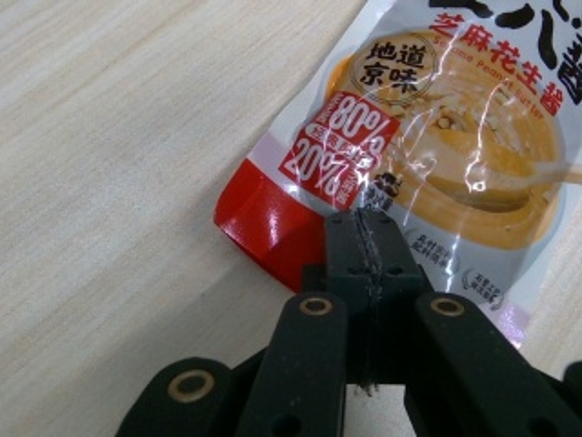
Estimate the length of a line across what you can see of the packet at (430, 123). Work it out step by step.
Physical size ≈ 9.3 cm
Edge pixels: (318, 71), (580, 194)
Size in the image = √((580 − 318)² + (194 − 71)²) = 289 px
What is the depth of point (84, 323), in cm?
10.3
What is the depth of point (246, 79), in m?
0.122
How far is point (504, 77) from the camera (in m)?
0.112
